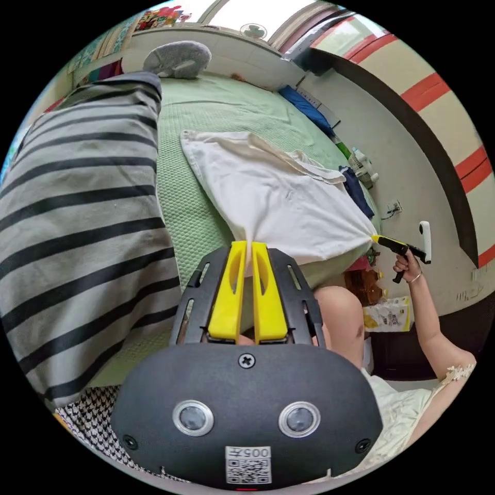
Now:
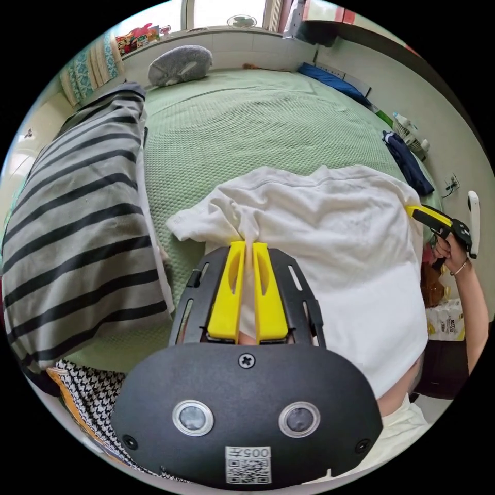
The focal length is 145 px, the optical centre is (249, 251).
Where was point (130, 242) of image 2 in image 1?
[161, 253]
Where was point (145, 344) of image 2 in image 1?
[151, 347]
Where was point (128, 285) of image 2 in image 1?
[156, 291]
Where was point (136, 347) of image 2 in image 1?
[141, 352]
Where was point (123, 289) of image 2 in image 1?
[150, 295]
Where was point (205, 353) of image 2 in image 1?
on the gripper
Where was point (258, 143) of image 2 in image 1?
[244, 171]
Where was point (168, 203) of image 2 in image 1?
[171, 215]
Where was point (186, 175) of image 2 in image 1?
[187, 191]
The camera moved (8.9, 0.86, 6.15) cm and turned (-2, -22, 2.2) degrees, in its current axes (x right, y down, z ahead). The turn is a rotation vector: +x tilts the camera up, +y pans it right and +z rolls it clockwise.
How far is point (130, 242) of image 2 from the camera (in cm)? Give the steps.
Match in image 1: (161, 253)
Lens distortion: too large to triangulate
Depth by eye ≈ 12.7 cm
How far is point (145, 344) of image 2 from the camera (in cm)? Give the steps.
Match in image 1: (151, 347)
Lens distortion: too large to triangulate
Depth by eye ≈ 17.1 cm
